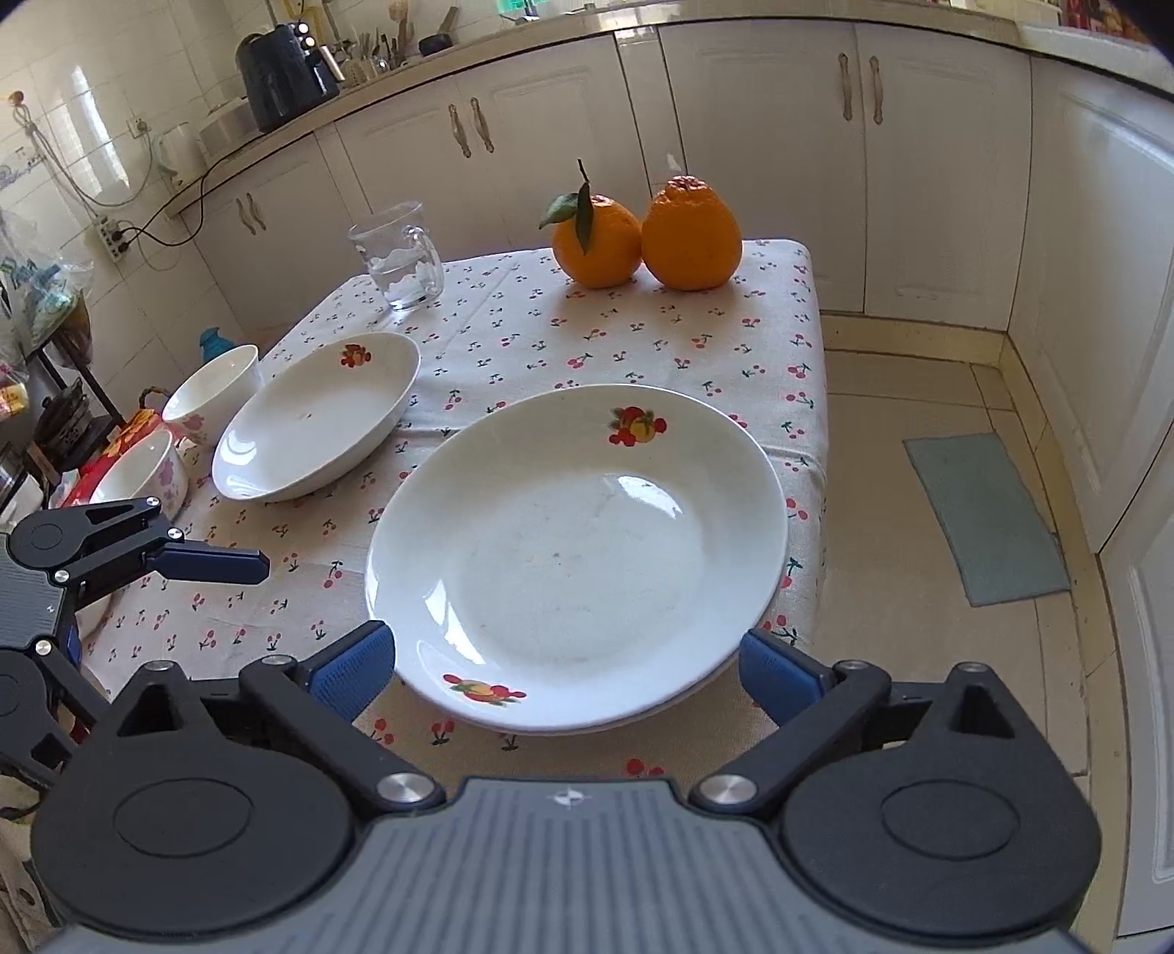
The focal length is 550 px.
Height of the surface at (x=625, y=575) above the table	2.5 centimeters
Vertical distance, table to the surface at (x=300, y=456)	0.0 centimeters
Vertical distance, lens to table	20.0 centimeters
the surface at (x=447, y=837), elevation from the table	14.6 centimeters
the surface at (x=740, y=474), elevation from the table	4.6 centimeters
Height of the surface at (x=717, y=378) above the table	0.0 centimeters
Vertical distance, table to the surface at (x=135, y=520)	10.1 centimeters
